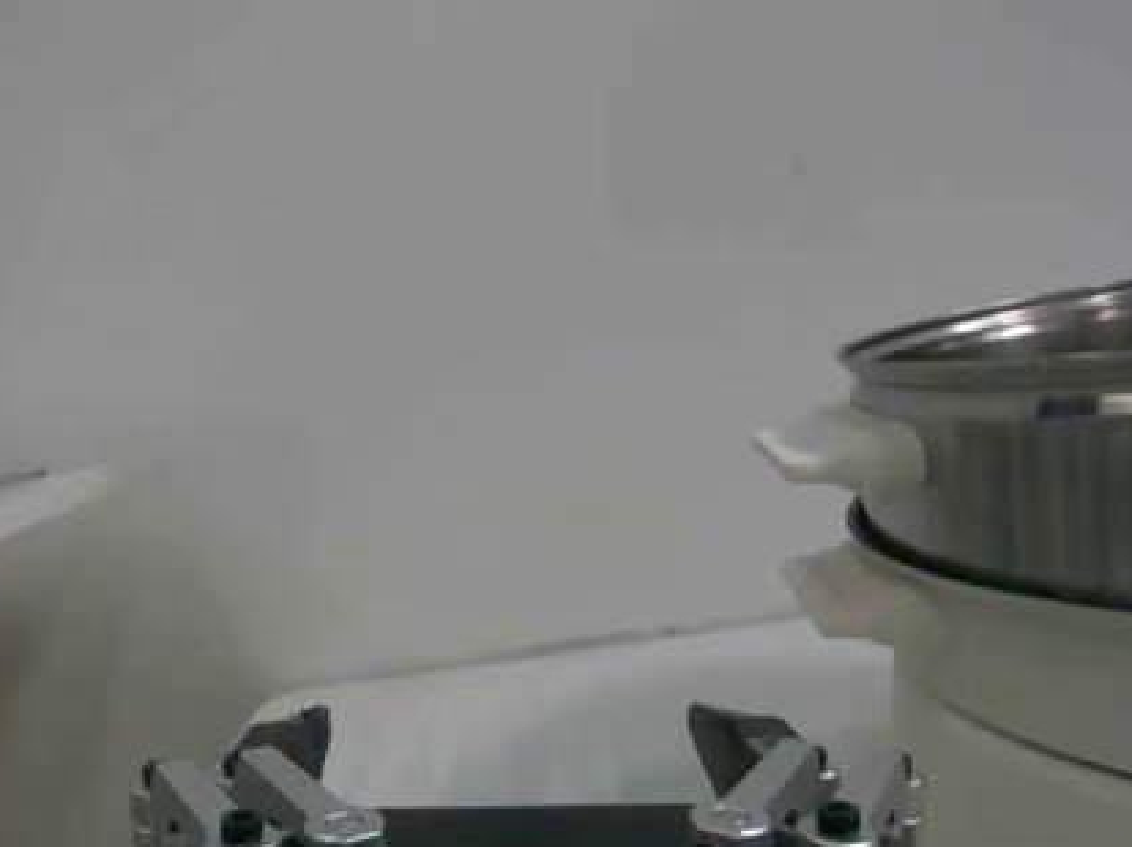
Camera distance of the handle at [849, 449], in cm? The camera is 32.0cm from the handle at [849, 449].
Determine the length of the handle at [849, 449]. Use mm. It's 65mm long.
